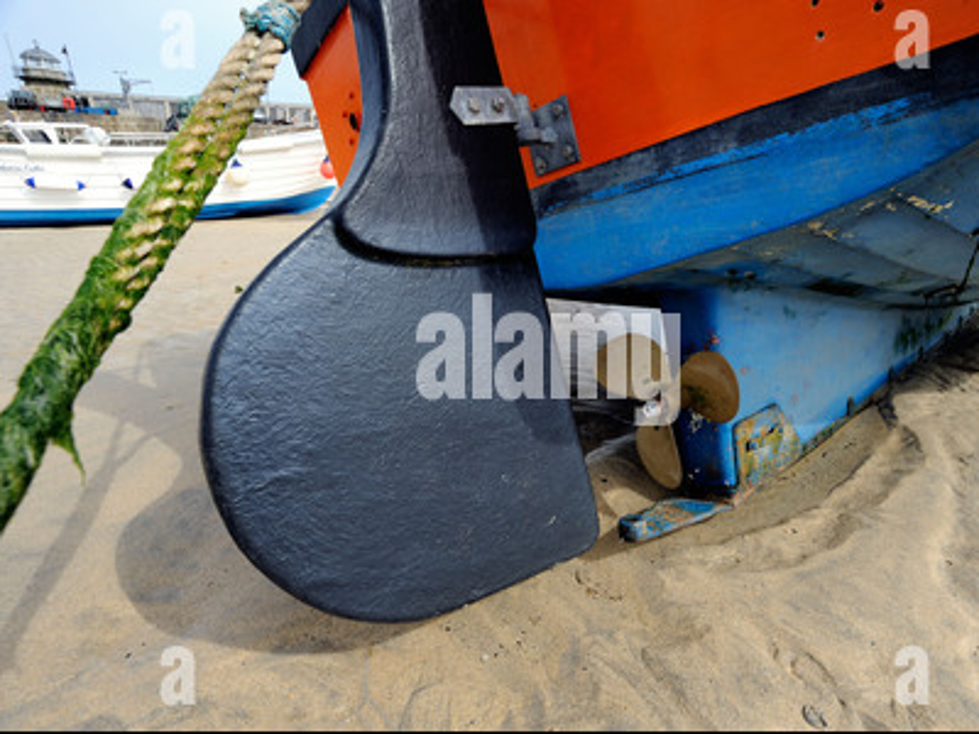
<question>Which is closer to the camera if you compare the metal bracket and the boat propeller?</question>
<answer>Between the metal bracket and the boat propeller, the one more in the foreground is the metal bracket.</answer>
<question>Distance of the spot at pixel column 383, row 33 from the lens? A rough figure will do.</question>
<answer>The spot at pixel column 383, row 33 is at a depth of 80 centimeters.</answer>
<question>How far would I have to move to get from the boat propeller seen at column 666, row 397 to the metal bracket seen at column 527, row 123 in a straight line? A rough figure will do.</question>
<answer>Taking depth into account, the boat propeller seen at column 666, row 397 and the metal bracket seen at column 527, row 123 are 56 centimeters apart.</answer>
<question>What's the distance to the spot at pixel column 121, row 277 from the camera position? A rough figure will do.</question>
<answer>In this image, the depth of the spot at pixel column 121, row 277 is roughly 74 centimeters.</answer>
